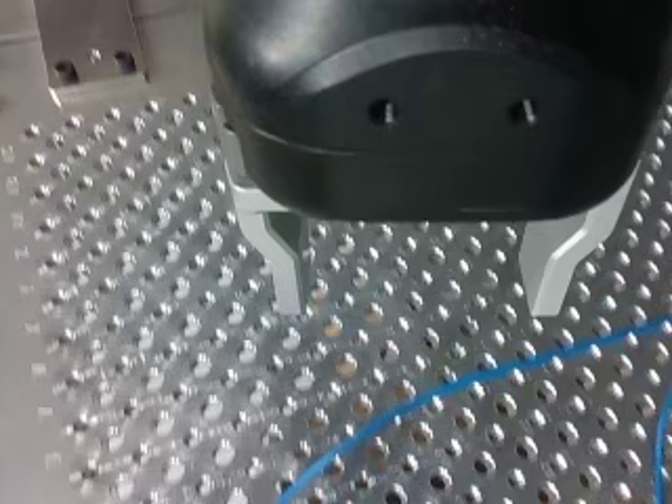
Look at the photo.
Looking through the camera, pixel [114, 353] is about 11 inches away.
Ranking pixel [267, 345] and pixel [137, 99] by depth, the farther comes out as pixel [137, 99].
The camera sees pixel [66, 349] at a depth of 11 inches.
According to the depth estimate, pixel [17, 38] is 14 inches from the camera.
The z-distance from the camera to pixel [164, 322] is 11 inches.
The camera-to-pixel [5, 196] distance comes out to 12 inches.
